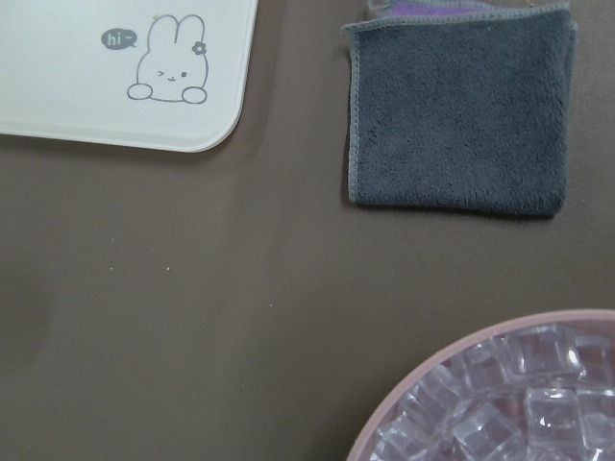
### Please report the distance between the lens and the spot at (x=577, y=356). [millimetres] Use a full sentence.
The spot at (x=577, y=356) is at a depth of 193 millimetres.

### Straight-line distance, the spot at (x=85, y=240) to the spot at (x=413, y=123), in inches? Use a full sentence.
A straight line from the spot at (x=85, y=240) to the spot at (x=413, y=123) would be 9.3 inches long.

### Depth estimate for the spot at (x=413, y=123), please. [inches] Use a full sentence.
The depth of the spot at (x=413, y=123) is 10.6 inches.

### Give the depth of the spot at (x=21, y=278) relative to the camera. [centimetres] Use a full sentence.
Looking through the camera, the spot at (x=21, y=278) is about 31.8 centimetres away.

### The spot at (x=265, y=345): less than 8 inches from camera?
No

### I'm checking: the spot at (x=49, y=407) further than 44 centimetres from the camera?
No

